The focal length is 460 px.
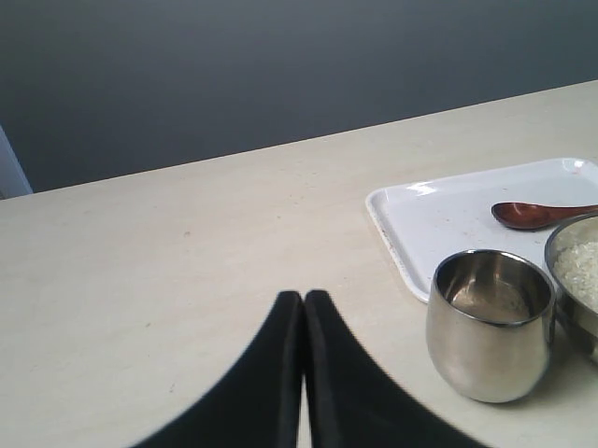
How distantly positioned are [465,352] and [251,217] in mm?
313

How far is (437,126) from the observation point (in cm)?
71.6

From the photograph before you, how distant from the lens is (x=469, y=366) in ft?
0.953

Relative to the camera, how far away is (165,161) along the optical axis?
0.915 meters

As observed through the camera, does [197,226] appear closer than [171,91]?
Yes

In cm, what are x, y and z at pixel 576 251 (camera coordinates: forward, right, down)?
(37.4, 22.4, 3.9)

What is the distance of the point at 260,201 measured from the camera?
58.0 centimetres

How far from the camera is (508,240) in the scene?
1.492 ft

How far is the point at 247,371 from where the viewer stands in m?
0.078

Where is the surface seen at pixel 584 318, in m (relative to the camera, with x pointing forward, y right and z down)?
(0.297, 0.184, 0.074)

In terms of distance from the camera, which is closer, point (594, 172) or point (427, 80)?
point (594, 172)

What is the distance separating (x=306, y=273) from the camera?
17.57 inches

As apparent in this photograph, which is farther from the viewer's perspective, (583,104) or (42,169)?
(42,169)

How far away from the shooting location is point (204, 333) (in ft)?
1.293

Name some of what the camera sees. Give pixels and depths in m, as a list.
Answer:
- cup [491, 323]: 0.271 m

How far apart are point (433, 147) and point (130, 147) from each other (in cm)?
56.3

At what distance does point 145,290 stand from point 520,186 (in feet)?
1.416

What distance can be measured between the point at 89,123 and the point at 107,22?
0.606 ft
